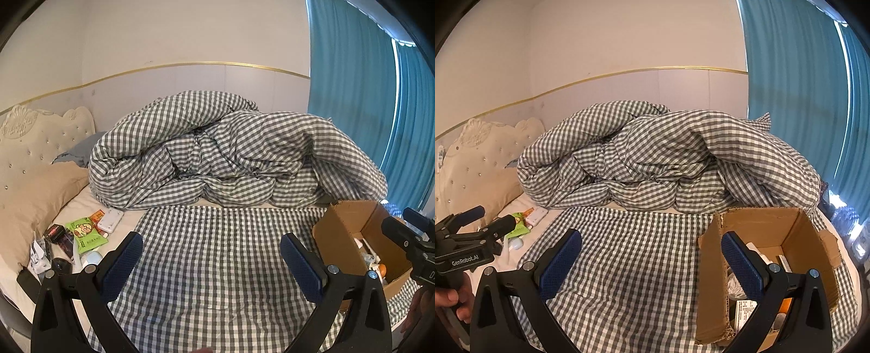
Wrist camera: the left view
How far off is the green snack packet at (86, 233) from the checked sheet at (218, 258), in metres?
0.403 metres
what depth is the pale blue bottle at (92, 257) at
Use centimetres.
36.5 centimetres
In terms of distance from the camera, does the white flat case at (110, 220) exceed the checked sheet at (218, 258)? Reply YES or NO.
YES
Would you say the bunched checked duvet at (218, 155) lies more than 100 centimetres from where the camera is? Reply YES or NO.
NO
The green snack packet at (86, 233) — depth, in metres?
0.396 metres
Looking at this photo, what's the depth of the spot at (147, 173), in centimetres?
53.4 centimetres
